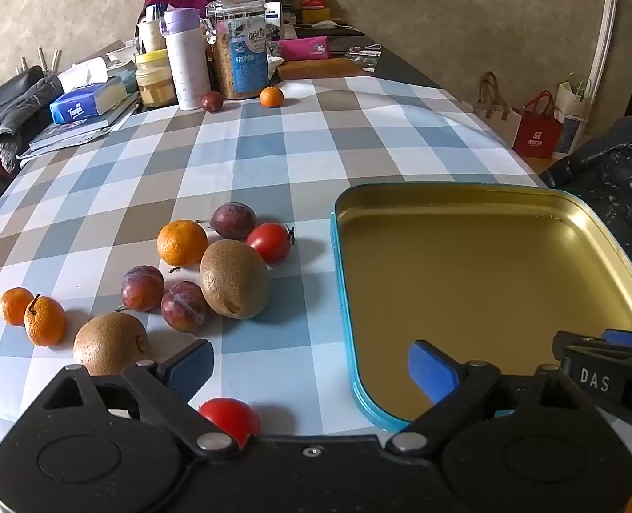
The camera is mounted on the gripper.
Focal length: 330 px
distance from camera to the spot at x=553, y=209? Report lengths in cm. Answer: 32.0 centimeters
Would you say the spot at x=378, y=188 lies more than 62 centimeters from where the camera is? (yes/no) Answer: no
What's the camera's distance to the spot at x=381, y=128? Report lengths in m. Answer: 0.452 meters
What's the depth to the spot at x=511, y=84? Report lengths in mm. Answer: 1606 millimeters
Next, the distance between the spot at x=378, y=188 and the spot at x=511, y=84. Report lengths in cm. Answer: 203.2 centimeters
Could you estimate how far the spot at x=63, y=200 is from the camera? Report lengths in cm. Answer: 36.7 centimeters
